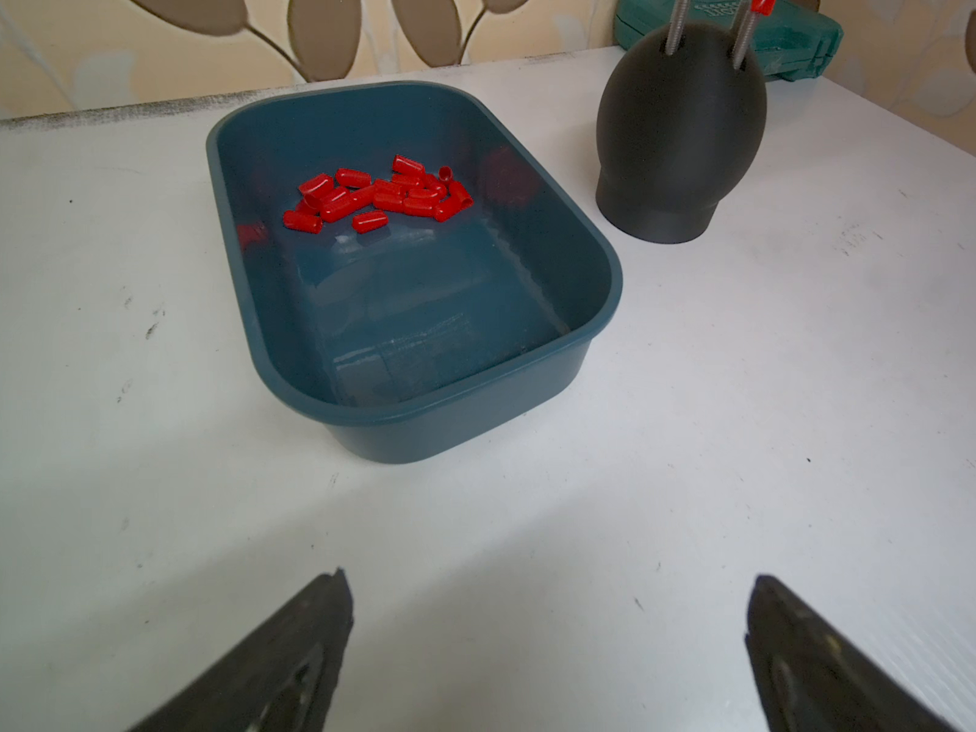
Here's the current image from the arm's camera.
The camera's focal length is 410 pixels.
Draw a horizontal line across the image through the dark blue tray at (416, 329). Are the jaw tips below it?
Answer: Yes.
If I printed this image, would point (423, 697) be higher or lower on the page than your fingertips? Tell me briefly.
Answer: In the image, point (423, 697) appears lower than the fingertips.
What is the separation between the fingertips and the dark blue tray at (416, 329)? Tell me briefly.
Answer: The dark blue tray at (416, 329) lies roughly 18.7 cm from the fingertips.
